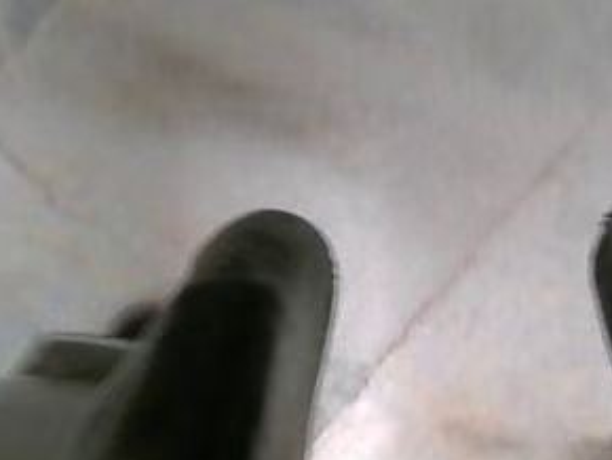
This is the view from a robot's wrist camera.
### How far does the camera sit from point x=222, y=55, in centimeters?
62.6 cm.

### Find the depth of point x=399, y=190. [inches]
24.8 in.

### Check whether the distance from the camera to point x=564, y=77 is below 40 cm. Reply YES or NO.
NO.

